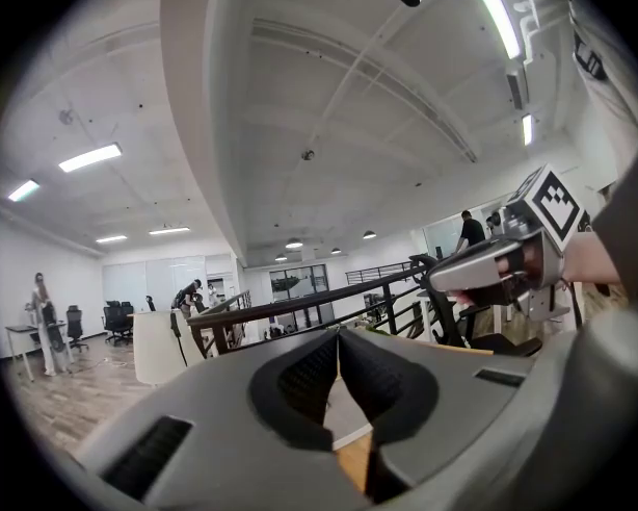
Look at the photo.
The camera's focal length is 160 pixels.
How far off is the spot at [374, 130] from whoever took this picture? 2.36 m
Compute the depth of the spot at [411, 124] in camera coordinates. 2.16 m
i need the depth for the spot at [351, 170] 3.46 m
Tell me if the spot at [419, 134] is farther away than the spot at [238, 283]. nope
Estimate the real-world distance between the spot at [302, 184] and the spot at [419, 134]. 2.91 m
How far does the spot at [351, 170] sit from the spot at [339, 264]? 4.24 m
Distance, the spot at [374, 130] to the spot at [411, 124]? 0.78 m
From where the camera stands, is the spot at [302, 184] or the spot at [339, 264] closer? the spot at [302, 184]
